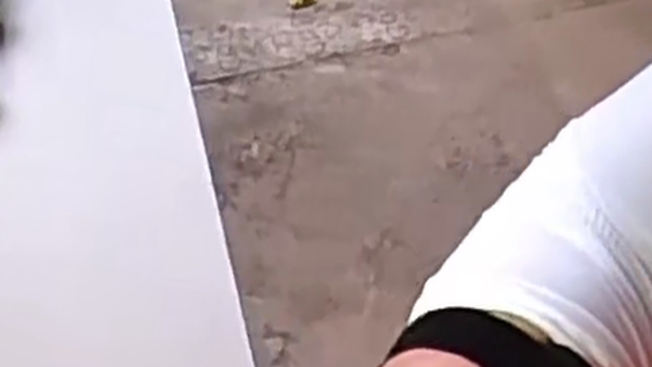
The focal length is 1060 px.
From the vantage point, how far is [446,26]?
1.78 meters

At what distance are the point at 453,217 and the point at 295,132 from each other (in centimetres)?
27.7

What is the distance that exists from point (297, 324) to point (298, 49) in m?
0.58

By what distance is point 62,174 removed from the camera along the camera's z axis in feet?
1.78

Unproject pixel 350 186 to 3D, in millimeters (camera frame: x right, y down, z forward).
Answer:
(35, 5, 1522)

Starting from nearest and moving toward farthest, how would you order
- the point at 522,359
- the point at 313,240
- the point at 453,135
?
1. the point at 522,359
2. the point at 313,240
3. the point at 453,135

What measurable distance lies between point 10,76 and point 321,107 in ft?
3.58

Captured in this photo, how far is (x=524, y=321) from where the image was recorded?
1.060 ft

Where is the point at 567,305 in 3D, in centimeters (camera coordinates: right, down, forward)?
(7.3, 3.7, 32.6)

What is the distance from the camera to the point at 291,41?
1768mm

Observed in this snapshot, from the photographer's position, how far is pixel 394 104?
165.9 cm

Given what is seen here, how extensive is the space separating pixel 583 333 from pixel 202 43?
1441 millimetres

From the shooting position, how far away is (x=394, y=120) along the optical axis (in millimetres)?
1636

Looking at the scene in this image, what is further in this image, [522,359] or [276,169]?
[276,169]

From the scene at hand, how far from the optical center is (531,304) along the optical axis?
324 millimetres

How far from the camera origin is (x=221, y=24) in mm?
1733

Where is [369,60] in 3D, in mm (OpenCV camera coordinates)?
(71, -202, 1744)

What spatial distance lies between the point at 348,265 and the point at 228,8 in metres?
0.55

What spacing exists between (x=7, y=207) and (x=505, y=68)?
4.136 ft

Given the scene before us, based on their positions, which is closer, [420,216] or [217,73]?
[420,216]

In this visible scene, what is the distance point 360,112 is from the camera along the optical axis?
5.401 feet

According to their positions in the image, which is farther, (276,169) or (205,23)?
(205,23)

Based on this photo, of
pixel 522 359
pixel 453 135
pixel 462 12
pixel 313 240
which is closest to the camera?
pixel 522 359
